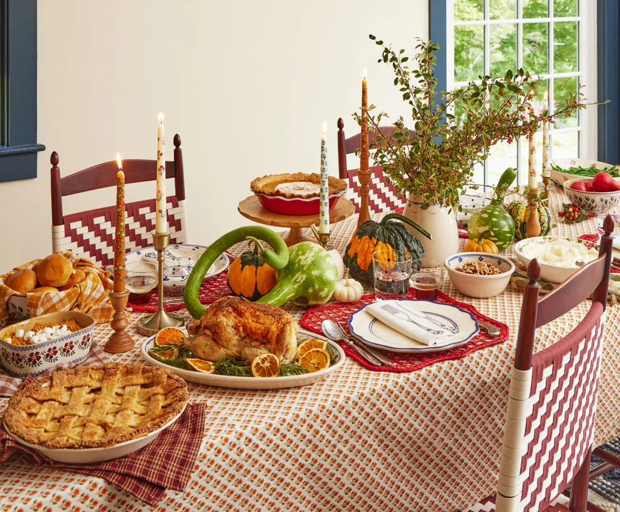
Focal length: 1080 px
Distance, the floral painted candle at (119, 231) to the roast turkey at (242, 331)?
Straight line: 1.0 ft.
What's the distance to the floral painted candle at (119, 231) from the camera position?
6.9 ft from the camera.
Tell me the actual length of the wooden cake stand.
It measures roughly 0.9 ft.
